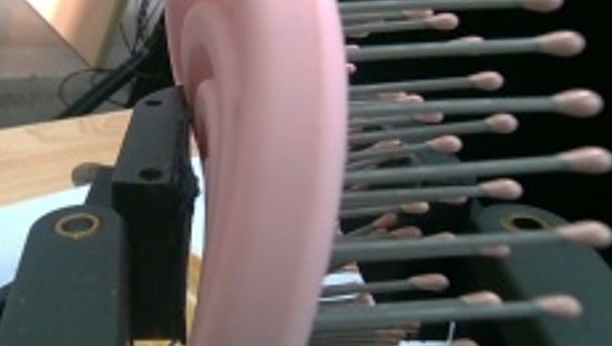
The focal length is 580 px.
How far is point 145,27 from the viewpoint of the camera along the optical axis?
1838mm

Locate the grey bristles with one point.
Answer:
(443, 86)

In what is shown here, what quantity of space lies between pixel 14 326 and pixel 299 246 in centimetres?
3.0

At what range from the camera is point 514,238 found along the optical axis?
0.077 meters

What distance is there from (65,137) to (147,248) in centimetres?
45.0

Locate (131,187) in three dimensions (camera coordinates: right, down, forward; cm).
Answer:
(-2.4, 0.2, 7.9)

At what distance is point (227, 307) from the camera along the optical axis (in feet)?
0.181

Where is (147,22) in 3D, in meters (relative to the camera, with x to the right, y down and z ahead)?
(-0.522, -0.498, 1.830)

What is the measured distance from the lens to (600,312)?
6.8cm

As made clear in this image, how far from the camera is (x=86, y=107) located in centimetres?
149.3

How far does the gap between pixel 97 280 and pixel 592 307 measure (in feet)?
0.176

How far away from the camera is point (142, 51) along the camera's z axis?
149.6cm

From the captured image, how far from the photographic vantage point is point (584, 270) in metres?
0.075

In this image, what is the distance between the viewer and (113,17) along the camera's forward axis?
5.740 feet

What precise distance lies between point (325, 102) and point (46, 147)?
1.533 ft
